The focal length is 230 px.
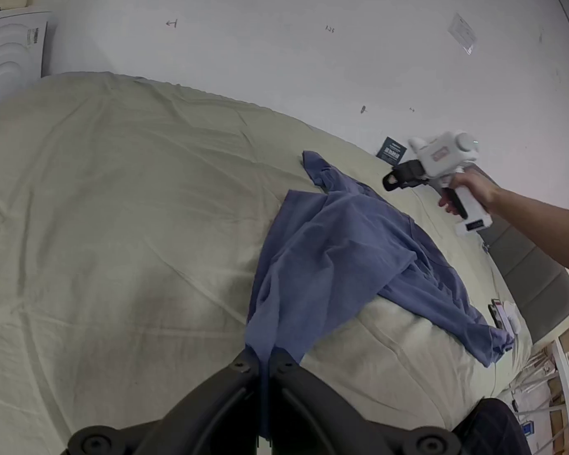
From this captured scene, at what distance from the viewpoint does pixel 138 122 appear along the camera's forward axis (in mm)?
402

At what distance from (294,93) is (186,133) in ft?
2.446

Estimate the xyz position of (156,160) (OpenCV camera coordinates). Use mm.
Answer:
(-202, -112, 330)

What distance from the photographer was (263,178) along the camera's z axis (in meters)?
0.419

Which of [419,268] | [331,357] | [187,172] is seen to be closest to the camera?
[331,357]

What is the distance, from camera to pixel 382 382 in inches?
8.59

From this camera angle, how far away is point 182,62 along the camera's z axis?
79.7 cm

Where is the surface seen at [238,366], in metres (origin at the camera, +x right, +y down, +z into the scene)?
(-0.018, 0.056, 0.082)

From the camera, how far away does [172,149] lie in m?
0.373

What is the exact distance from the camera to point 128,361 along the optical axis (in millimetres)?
135

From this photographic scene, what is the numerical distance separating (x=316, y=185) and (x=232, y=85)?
0.752 metres

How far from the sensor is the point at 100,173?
259 millimetres

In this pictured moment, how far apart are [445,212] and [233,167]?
39.31 inches

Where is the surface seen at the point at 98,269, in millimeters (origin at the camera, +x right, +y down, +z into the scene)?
(-178, 37, 175)

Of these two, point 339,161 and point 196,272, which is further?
point 339,161

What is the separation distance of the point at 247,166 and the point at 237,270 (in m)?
0.244

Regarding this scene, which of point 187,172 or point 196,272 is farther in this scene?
point 187,172

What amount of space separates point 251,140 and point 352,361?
1.655 ft

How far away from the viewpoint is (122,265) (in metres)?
0.190

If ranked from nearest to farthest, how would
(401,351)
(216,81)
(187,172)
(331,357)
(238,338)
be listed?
1. (238,338)
2. (331,357)
3. (401,351)
4. (187,172)
5. (216,81)

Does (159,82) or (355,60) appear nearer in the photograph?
(159,82)

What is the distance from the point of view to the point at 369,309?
0.297 m

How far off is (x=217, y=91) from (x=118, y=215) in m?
0.921
